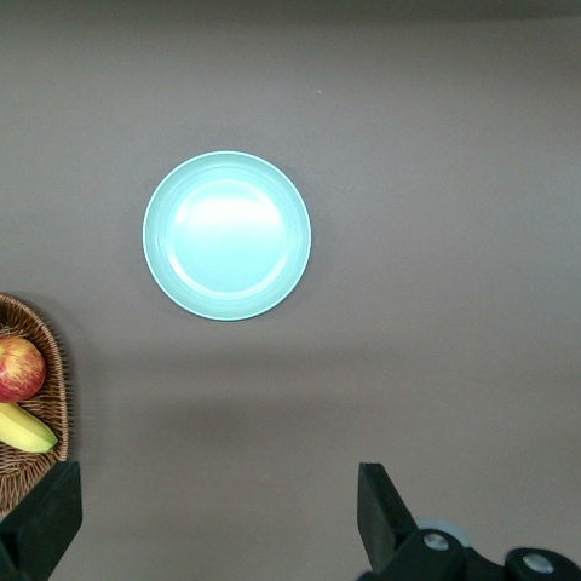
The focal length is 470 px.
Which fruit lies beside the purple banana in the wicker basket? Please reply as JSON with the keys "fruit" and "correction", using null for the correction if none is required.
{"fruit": "apple", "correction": "The banana is yellow, not purple."}

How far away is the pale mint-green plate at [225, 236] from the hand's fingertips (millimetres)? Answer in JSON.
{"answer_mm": 429}

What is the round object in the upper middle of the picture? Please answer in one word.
Plate

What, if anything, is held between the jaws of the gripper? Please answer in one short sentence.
The gripper is holding nothing between its open jaws.

